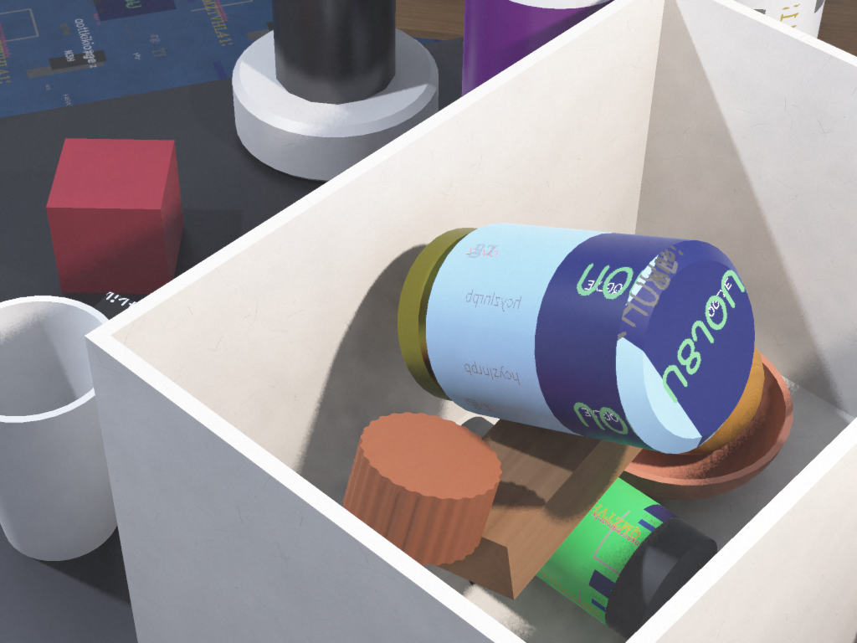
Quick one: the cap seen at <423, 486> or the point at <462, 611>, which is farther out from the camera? cap seen at <423, 486>
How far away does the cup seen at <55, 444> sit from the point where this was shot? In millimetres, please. 618
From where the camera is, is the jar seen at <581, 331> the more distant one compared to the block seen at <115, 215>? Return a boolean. false
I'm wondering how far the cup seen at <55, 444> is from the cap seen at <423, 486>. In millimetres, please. 156
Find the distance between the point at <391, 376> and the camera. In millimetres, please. 667
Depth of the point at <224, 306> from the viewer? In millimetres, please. 562
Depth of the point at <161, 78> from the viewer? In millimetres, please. 2239
